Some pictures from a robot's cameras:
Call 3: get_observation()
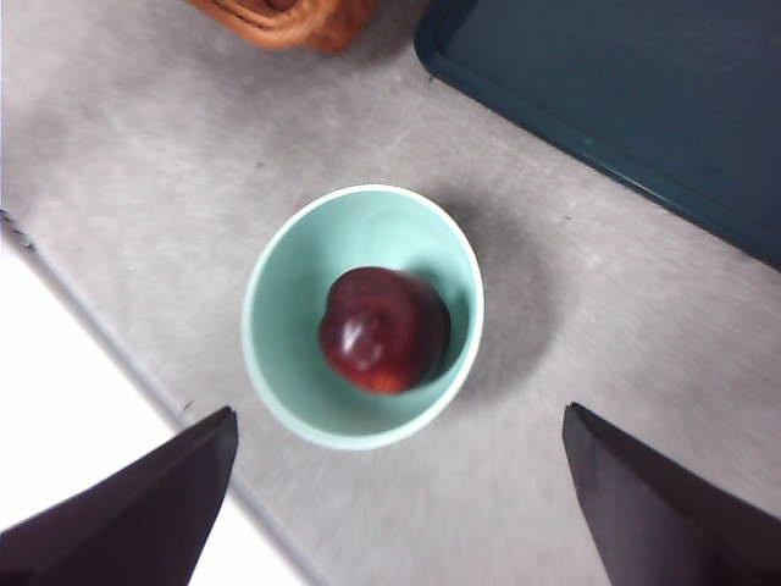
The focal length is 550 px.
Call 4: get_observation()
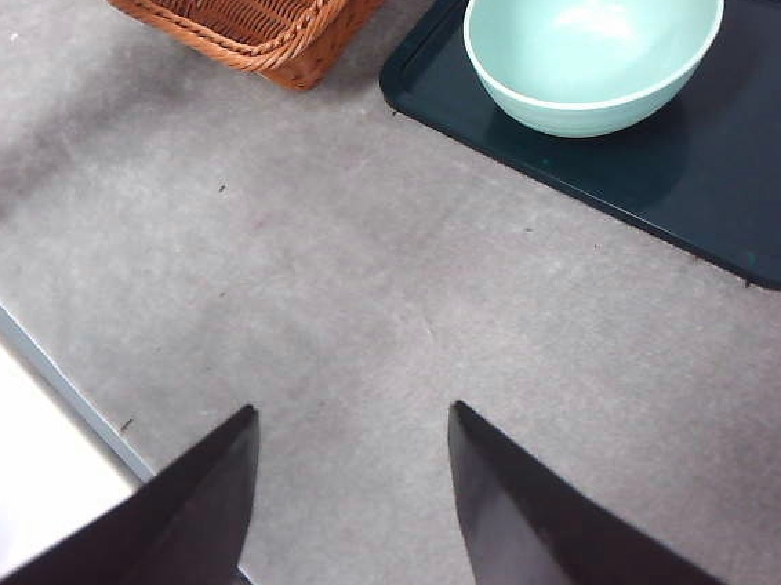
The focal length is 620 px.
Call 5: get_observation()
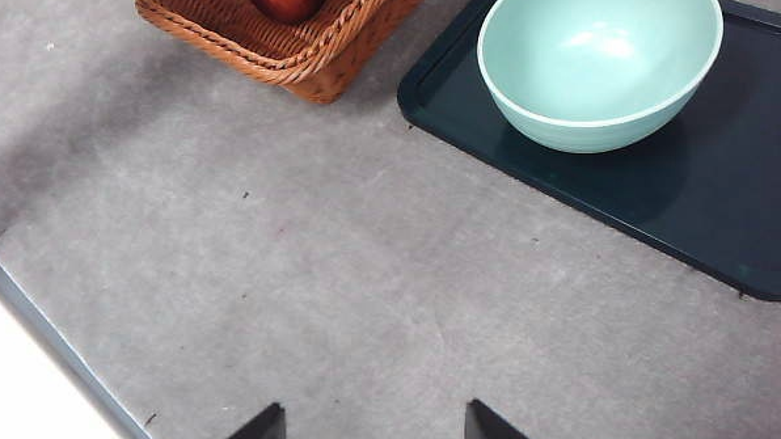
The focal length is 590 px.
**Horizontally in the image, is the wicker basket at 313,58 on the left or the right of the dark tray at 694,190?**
Left.

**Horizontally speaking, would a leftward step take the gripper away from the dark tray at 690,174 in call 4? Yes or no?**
Yes.

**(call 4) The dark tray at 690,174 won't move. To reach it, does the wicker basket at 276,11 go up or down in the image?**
Down.

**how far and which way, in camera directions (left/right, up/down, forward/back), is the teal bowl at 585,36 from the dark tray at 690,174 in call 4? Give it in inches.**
1.4 inches to the left, then 3.4 inches up, then 1.8 inches forward.

